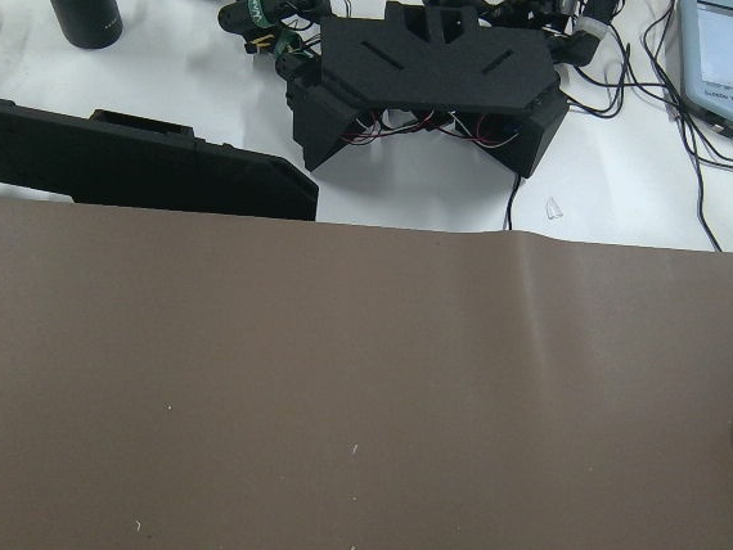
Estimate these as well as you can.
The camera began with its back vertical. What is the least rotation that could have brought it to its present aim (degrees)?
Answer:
around 63°
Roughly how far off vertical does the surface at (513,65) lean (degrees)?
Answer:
around 86°
